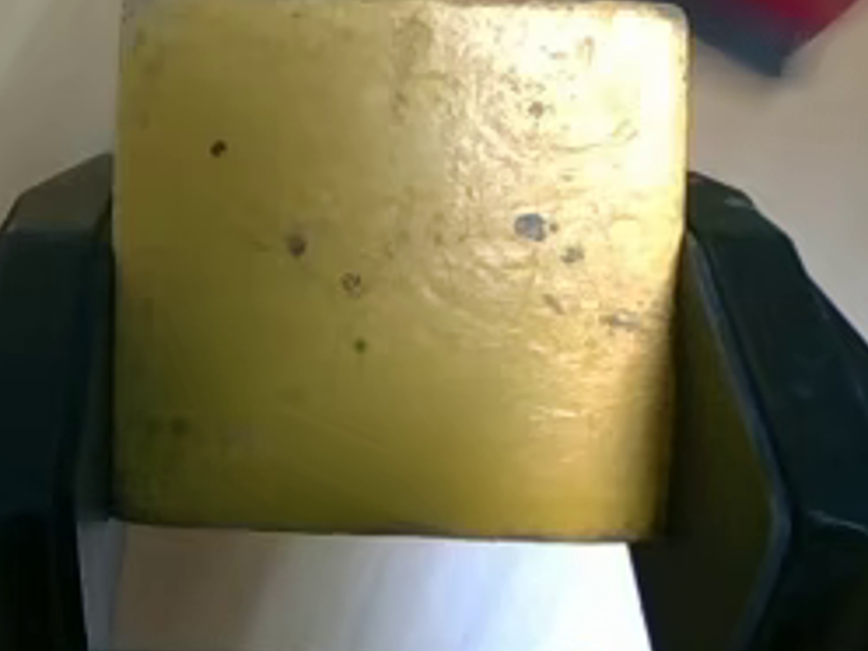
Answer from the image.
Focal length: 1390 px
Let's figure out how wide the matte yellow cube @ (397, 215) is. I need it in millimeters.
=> I'd estimate 40 millimeters.
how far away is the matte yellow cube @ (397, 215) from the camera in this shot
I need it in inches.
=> The camera is 3.8 inches from the matte yellow cube @ (397, 215).
